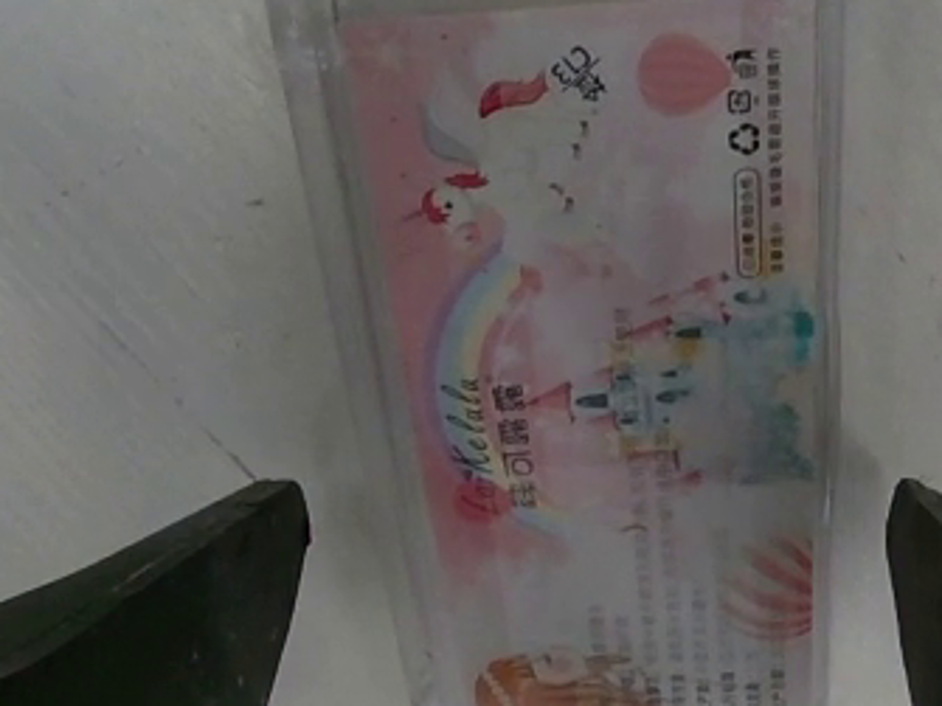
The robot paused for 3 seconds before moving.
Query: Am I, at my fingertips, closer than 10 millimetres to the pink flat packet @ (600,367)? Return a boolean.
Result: false
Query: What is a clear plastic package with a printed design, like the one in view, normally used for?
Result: It is normally used to hold and protect a product while displaying it.
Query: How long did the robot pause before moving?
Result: 3 seconds
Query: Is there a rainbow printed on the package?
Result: Yes, there is.
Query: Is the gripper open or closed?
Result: It is open.
